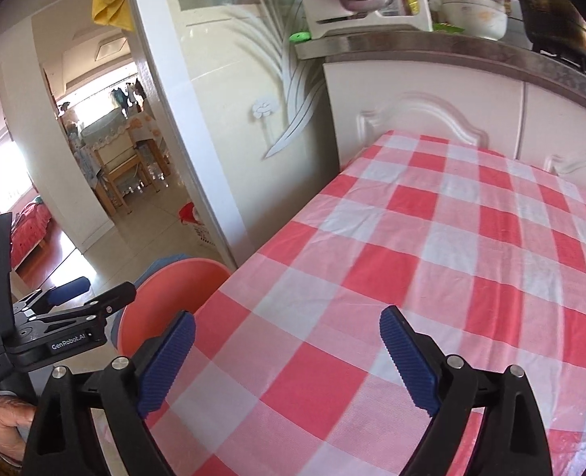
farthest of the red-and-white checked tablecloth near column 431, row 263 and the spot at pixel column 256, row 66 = The spot at pixel column 256, row 66.
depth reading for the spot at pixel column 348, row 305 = 19.0 centimetres.
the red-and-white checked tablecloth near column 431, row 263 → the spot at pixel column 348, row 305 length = 8.7 centimetres.
